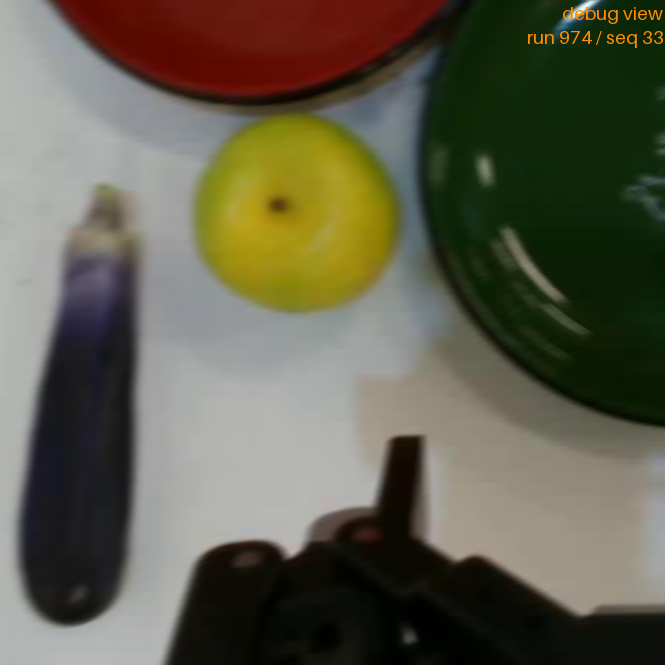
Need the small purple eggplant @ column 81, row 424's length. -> 8.2 in.
